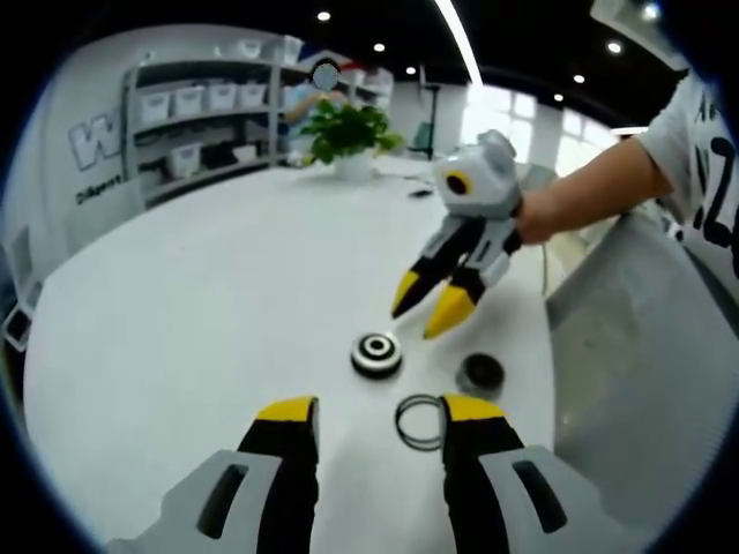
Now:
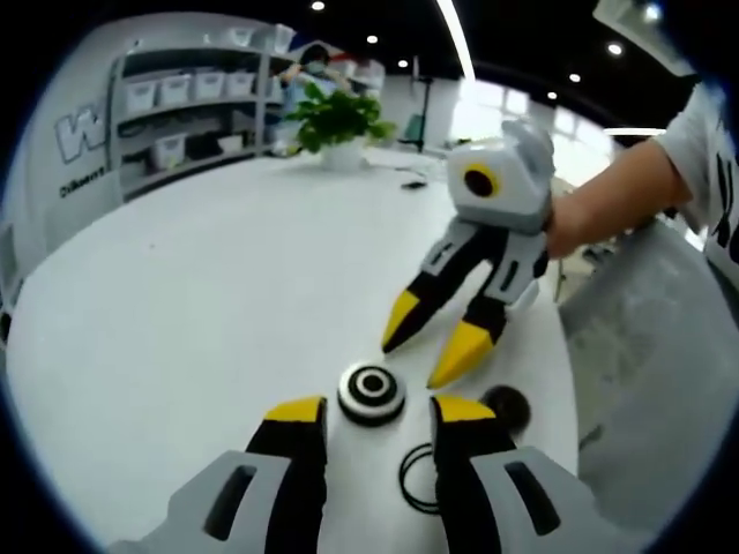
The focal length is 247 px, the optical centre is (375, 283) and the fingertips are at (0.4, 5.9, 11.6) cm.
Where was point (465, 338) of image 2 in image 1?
[449, 297]
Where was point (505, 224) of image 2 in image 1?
[480, 214]
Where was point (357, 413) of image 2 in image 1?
[364, 367]
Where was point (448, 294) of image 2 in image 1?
[443, 275]
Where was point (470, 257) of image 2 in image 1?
[460, 245]
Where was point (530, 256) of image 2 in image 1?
[501, 236]
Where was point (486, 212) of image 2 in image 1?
[465, 207]
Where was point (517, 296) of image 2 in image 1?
[489, 264]
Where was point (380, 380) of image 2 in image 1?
[382, 343]
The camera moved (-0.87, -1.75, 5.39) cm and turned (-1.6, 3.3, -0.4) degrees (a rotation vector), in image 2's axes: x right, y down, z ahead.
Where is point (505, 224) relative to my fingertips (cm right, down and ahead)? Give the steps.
Match in image 1: (480, 214)
Lens distortion: too large to triangulate
Depth by eye ≈ 16.1 cm
Right of the camera ≈ 9.6 cm
Down from the camera ≈ -4.4 cm
Offset = (right, down, depth) - fingertips = (9.6, -4.4, 16.1) - (0.4, 5.9, 11.6) = (9.2, -10.3, 4.5) cm
Between the fingers? no
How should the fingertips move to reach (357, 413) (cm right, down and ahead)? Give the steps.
Match in image 1: (364, 367)
Lens distortion: too large to triangulate
Depth by eye ≈ 12.9 cm
Right of the camera ≈ -1.0 cm
Down from the camera ≈ 7.5 cm
Offset = (right, down, depth) - fingertips = (-1.0, 7.5, 12.9) - (0.4, 5.9, 11.6) = (-1.4, 1.6, 1.3) cm
Between the fingers? maybe
